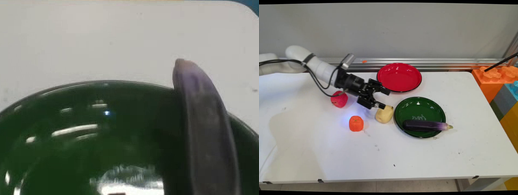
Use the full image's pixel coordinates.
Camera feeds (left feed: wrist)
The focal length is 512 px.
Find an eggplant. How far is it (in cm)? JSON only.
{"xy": [208, 158], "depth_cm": 35.3}
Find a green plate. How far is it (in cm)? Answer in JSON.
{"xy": [41, 174], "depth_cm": 37.7}
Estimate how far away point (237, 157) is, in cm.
36.4
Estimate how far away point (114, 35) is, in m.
0.60
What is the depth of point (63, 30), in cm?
59.1
